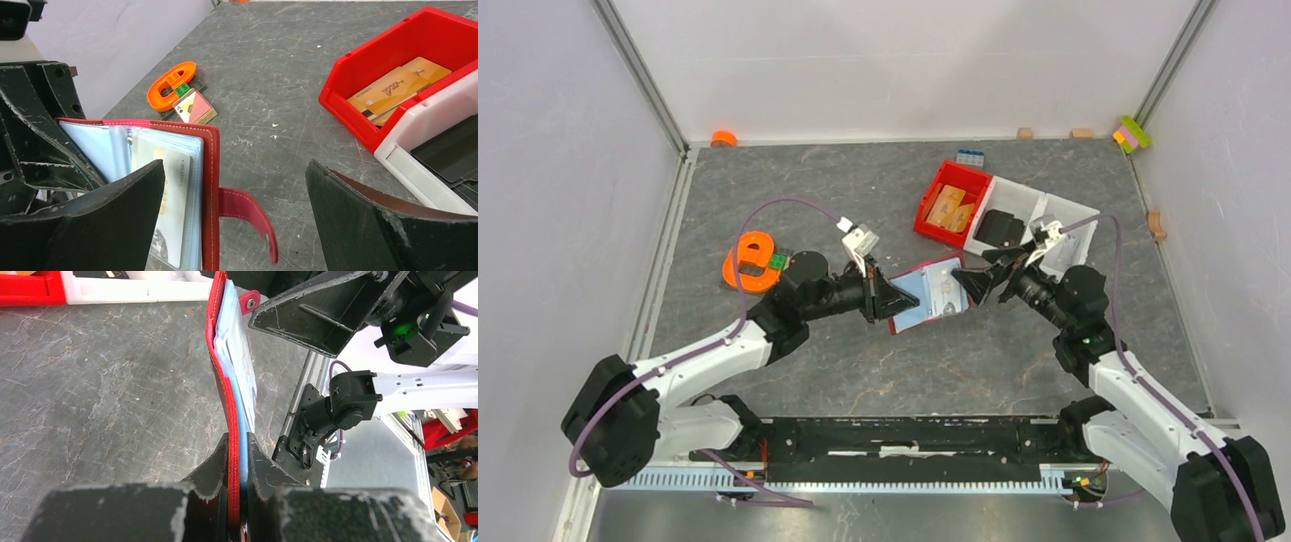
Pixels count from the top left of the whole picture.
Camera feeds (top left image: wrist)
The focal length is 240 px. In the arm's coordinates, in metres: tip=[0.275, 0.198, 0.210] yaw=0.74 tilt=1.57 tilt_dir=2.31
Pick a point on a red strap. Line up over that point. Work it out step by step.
Red strap: at (248, 211)
Spot straight below the gripper: (299, 246)
Offset right in the picture: about 0.001 m
Offset up in the picture: about -0.023 m (measured in the arm's xy plane; from this camera angle, the point appears above the landing spot)
Picture right, in the arm's axes = (cos(yaw), sin(yaw)) = (cos(0.74), sin(0.74)) = (0.738, 0.674)
Picture up, in the arm's axes = (-sin(yaw), cos(yaw)) = (-0.674, 0.738)
Move = offset right * picture right + offset up * picture up = 0.001 * (0.738, 0.674) + (-0.023) * (-0.674, 0.738) = (0.016, -0.016) m
Goal = tip + move = (0.275, 0.198) + (0.016, -0.016) = (0.291, 0.182) m
Length of the move = sqrt(0.016^2 + (-0.016)^2) = 0.023 m
Lined up before moving (within 0.02 m)? 0.023 >= 0.02, so no
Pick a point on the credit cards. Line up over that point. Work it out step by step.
Credit cards: at (171, 209)
Spot straight below the gripper: (299, 246)
Offset right in the picture: about -0.050 m
Offset up in the picture: about -0.016 m (measured in the arm's xy plane; from this camera angle, the point appears above the landing spot)
Picture right, in the arm's axes = (cos(yaw), sin(yaw)) = (cos(0.74), sin(0.74)) = (0.738, 0.674)
Picture up, in the arm's axes = (-sin(yaw), cos(yaw)) = (-0.674, 0.738)
Move = offset right * picture right + offset up * picture up = -0.050 * (0.738, 0.674) + (-0.016) * (-0.674, 0.738) = (-0.026, -0.046) m
Goal = tip + move = (0.275, 0.198) + (-0.026, -0.046) = (0.249, 0.152) m
Length of the move = sqrt((-0.026)^2 + (-0.046)^2) = 0.053 m
Lined up before moving (within 0.02 m)? 0.053 >= 0.02, so no
